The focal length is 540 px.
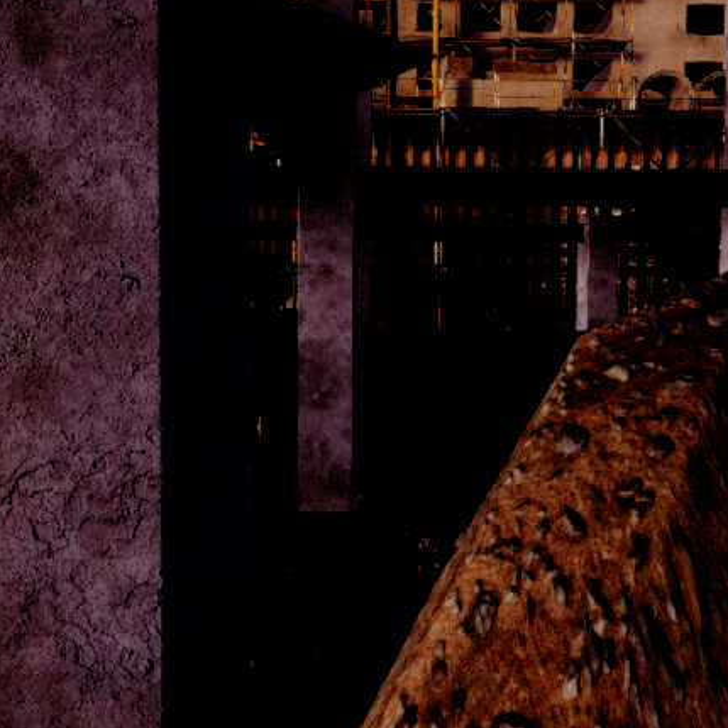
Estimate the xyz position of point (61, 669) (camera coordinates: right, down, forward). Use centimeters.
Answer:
(-55, 55, 110)

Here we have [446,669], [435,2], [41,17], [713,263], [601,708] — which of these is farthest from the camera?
[435,2]

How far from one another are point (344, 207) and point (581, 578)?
4549 mm

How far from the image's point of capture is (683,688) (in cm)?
203

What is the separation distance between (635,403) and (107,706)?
2.36m

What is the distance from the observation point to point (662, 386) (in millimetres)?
2586

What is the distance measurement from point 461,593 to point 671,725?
839 mm

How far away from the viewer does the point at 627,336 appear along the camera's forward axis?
2935mm

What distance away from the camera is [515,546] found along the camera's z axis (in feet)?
7.96

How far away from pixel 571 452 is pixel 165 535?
2.04 m

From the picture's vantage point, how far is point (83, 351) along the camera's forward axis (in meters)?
1.01

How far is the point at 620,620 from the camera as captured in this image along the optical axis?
211cm

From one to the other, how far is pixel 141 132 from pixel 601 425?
7.74 feet

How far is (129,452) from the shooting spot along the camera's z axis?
40.6 inches

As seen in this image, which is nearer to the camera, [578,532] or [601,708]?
[601,708]

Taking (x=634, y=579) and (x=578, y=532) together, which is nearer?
(x=634, y=579)

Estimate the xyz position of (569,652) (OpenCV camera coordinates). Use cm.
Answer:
(78, 107, 213)

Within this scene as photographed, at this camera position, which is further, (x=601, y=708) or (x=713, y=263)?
(x=713, y=263)

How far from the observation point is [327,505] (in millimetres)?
6292

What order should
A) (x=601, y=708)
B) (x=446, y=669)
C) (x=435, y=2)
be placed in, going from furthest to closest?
(x=435, y=2)
(x=446, y=669)
(x=601, y=708)

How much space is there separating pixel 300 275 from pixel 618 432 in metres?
4.11

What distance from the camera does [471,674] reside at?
7.35ft

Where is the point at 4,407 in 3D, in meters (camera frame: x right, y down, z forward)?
(-0.65, 0.07, 1.03)
